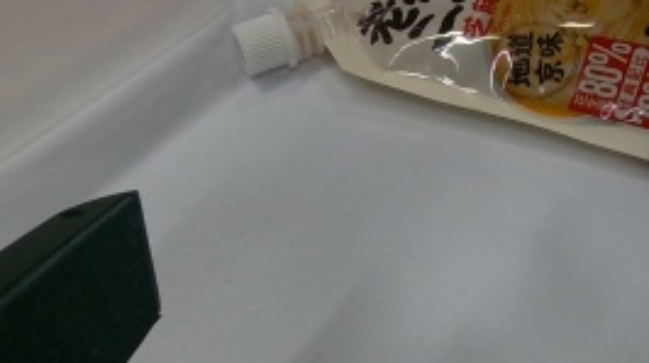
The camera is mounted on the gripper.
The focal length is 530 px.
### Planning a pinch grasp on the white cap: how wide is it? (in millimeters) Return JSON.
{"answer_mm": 18}

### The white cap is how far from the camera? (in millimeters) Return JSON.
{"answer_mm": 173}

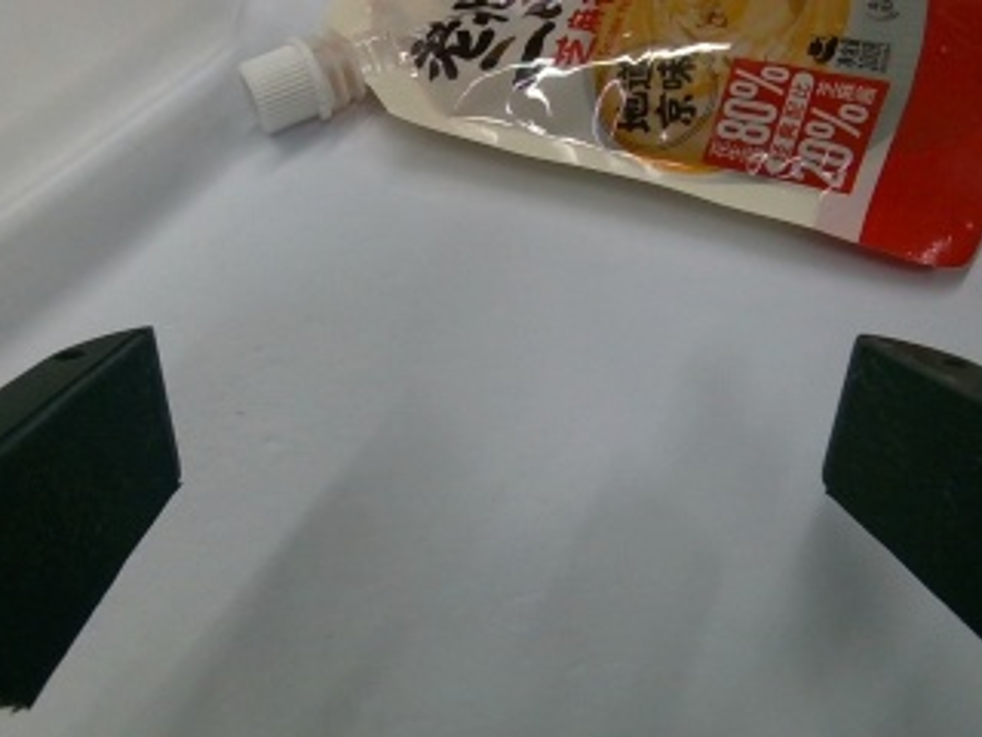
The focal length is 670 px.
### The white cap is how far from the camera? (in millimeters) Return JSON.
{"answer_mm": 159}

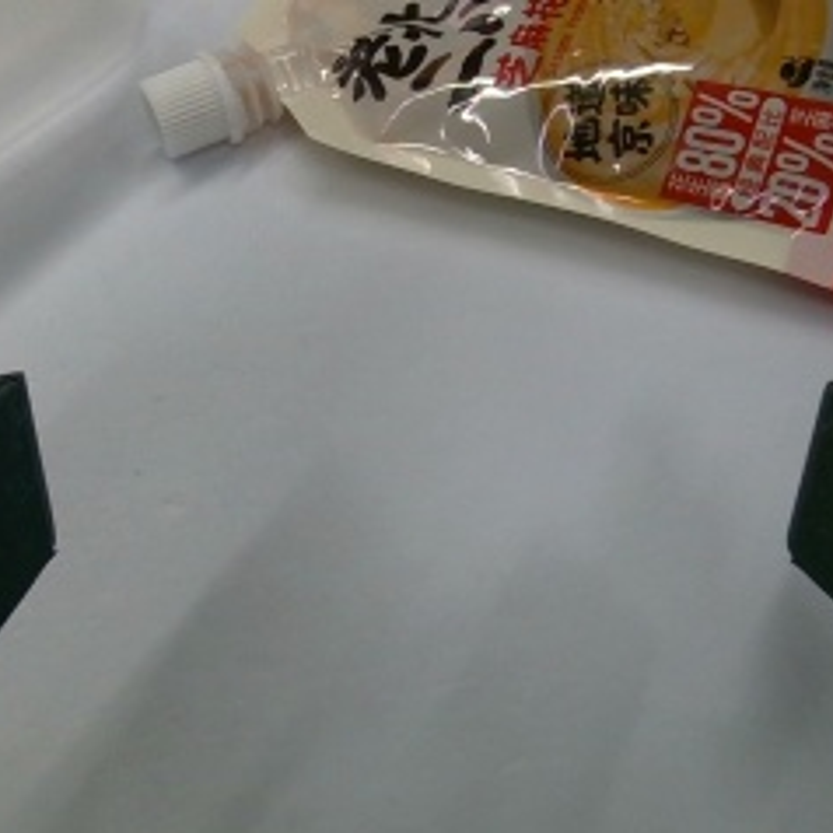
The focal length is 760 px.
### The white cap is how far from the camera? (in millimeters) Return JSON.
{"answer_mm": 161}

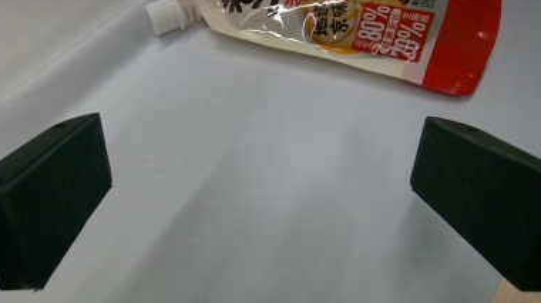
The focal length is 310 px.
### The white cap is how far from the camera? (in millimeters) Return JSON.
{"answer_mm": 166}

